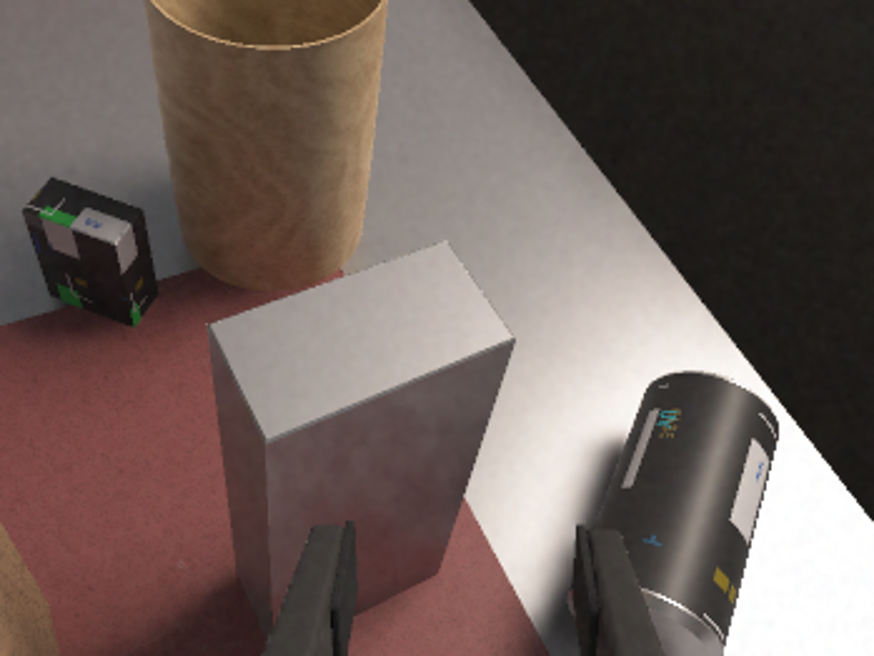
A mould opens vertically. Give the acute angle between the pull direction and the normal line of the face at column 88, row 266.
About 90°
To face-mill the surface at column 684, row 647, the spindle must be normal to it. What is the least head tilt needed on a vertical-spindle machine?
About 90°
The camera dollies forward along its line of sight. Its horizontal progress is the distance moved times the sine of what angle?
About 36°
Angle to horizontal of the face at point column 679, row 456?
About 22°
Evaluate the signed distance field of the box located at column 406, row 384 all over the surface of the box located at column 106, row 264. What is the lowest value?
About 0.142 meters
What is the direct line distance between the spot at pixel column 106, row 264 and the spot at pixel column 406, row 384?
About 0.241 meters
